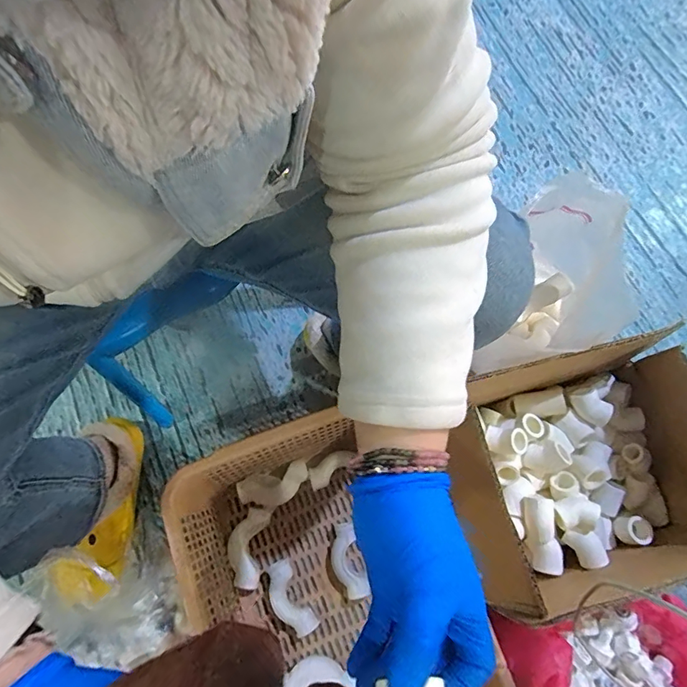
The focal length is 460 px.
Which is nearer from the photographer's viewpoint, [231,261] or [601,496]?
[231,261]

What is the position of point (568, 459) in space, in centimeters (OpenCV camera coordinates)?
(29.1, 15.0, 59.1)

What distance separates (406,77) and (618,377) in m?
0.602

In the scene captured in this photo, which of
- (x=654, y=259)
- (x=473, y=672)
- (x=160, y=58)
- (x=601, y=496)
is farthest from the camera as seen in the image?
(x=654, y=259)

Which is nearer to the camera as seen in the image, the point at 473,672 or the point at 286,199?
the point at 473,672

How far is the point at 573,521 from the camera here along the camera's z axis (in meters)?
0.561

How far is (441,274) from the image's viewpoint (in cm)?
27.3

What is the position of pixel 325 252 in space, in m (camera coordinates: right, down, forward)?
(-0.015, -0.078, 0.390)

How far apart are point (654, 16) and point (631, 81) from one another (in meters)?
0.202

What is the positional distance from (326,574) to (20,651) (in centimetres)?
50.7

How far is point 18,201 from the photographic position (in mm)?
178

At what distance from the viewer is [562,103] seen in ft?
3.209

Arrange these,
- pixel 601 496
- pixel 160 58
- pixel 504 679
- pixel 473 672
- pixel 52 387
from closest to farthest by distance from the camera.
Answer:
1. pixel 160 58
2. pixel 473 672
3. pixel 52 387
4. pixel 504 679
5. pixel 601 496

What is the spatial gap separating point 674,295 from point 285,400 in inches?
28.98

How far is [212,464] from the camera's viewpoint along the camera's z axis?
60.4 centimetres

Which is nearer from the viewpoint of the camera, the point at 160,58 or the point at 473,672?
the point at 160,58

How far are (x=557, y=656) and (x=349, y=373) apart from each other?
0.482m

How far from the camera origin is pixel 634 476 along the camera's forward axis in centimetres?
63.2

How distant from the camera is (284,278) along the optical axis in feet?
1.420

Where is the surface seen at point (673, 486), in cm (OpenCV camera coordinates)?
(44.2, 19.2, 61.2)

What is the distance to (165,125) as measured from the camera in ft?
0.564

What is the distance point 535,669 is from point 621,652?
4.68 inches

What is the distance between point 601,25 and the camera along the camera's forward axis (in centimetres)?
104.3
